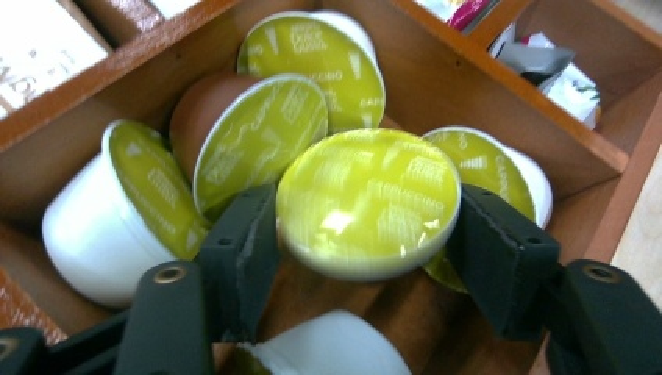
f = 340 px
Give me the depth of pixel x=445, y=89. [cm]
11.9 cm
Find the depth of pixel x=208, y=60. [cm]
10.5 cm
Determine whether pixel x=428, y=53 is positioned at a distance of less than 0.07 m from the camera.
nope
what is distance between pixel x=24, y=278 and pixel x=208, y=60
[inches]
2.9 in
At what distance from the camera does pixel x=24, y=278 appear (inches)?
2.7 in
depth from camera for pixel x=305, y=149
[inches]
3.8 in
